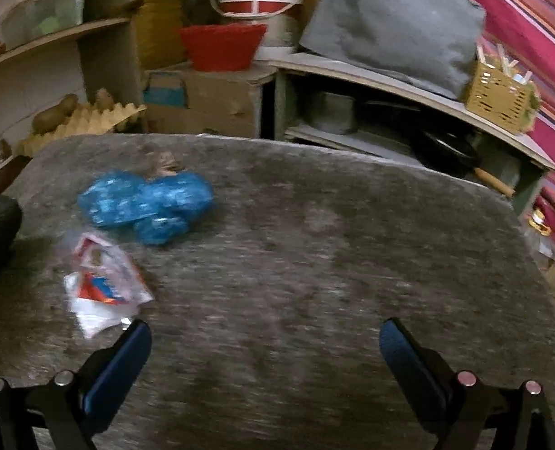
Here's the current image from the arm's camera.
Could you estimate how far the blue bag at column 147, row 206 is from the camera in cm? Leave out the unit.
=> 20
Need to know if pixel column 141, row 96 is further from the camera than the wrapper at column 107, row 284.
=> yes
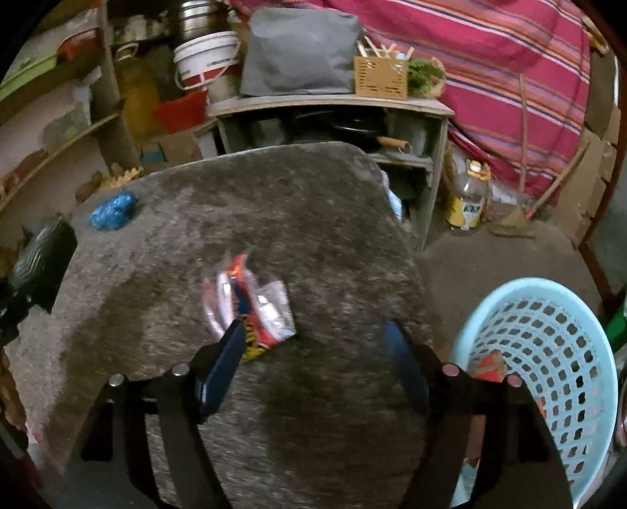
Could you estimate how far pixel column 236, row 451 is from the camera in cm? Leave out the unit.
=> 11
Need to know if pixel column 203, row 370 is further from the camera than pixel column 356, row 125.
=> no
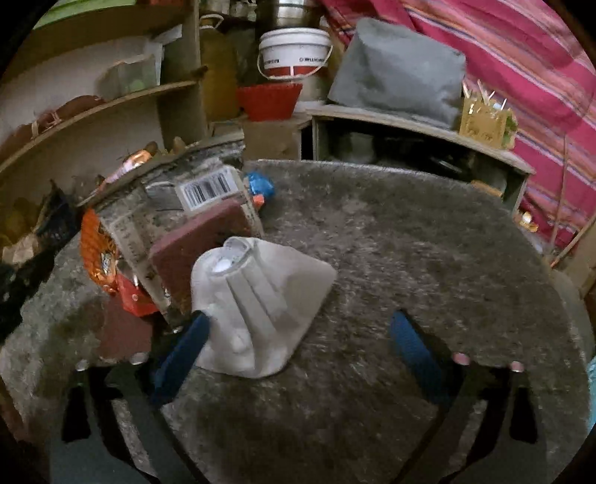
Could you estimate how far the white pouch at column 257, row 305 is from the camera in cm? Leave out the unit.
=> 11
Need to know if pixel column 241, row 189 is further from the camera than pixel column 449, row 281.
=> no
